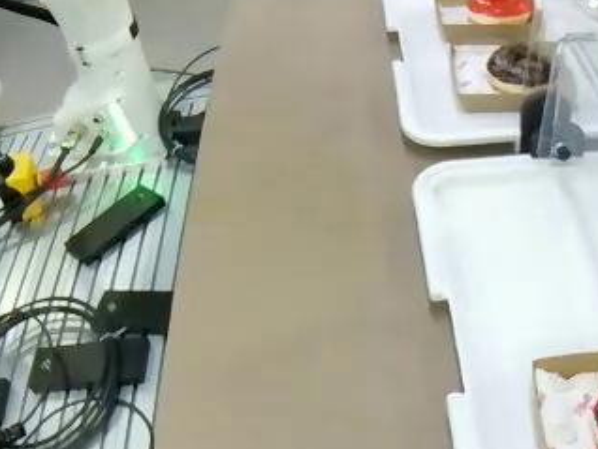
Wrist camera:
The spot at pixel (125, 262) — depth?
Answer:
91.8 centimeters
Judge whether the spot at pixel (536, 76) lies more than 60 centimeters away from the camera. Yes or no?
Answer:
Yes
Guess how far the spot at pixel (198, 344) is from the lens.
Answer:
60.3 centimeters
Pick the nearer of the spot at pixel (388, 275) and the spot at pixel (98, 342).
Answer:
The spot at pixel (388, 275)
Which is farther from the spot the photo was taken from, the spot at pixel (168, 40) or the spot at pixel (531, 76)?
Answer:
The spot at pixel (168, 40)
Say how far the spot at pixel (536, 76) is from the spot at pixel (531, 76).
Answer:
0.7 centimeters
